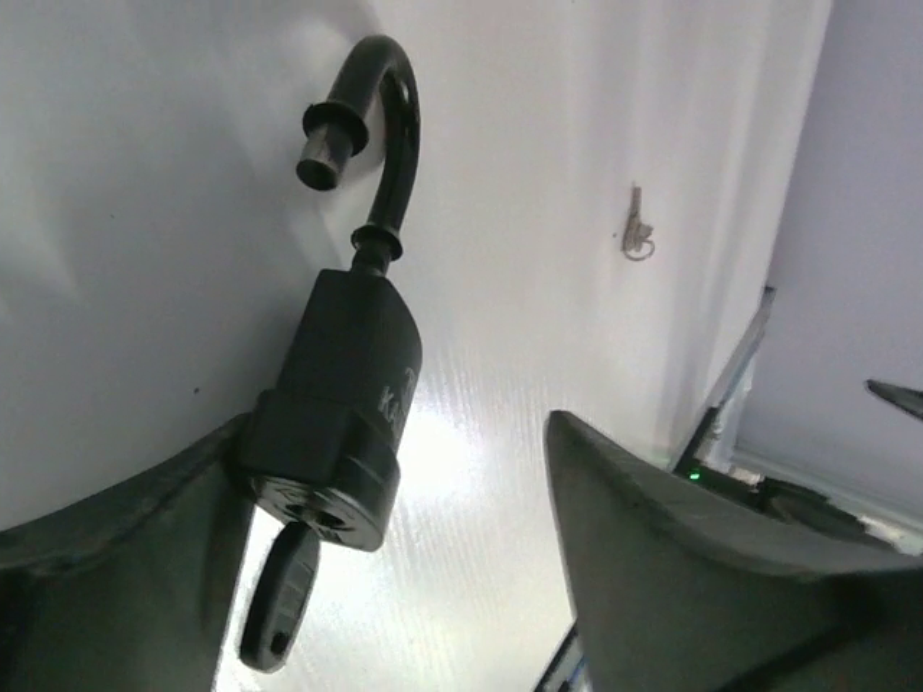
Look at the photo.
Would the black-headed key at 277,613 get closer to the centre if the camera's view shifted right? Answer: no
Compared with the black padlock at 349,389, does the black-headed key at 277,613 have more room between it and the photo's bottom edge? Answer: no
